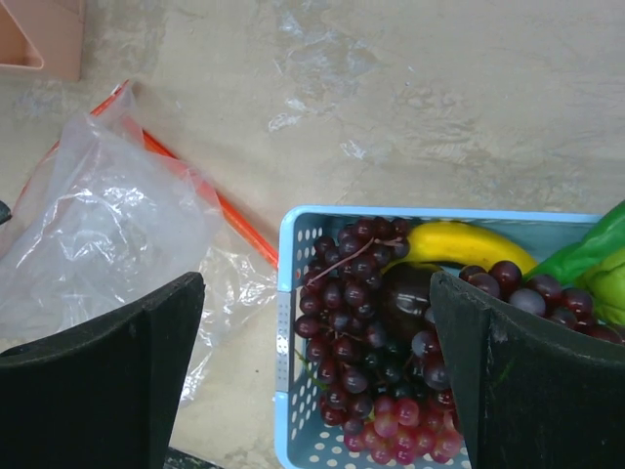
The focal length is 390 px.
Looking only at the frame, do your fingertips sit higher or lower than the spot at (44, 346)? higher
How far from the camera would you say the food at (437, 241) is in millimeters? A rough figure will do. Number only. 300
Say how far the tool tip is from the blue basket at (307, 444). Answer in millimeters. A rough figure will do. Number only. 230
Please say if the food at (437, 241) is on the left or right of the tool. right
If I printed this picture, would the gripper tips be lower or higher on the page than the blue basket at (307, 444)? higher
